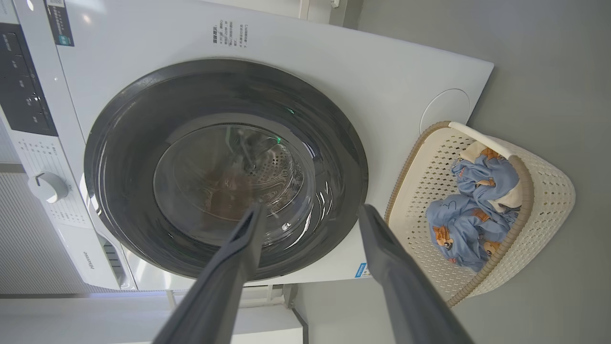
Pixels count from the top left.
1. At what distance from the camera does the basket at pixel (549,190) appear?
about 27.4 centimeters
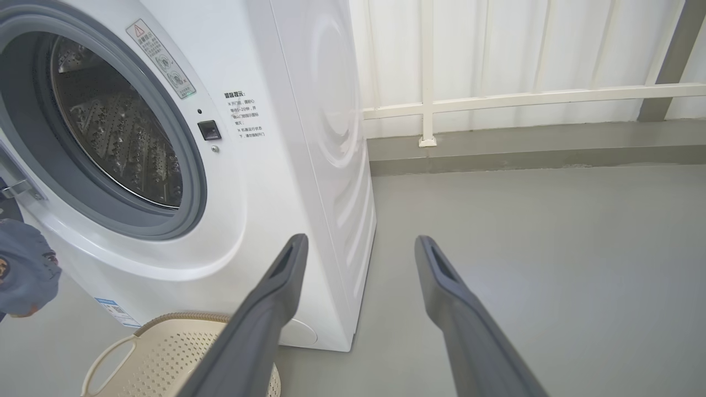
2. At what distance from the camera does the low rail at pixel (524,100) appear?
about 94.4 centimeters
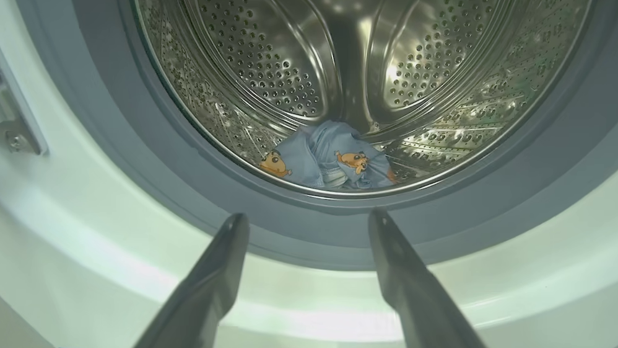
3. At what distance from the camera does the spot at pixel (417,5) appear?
about 40.4 centimeters
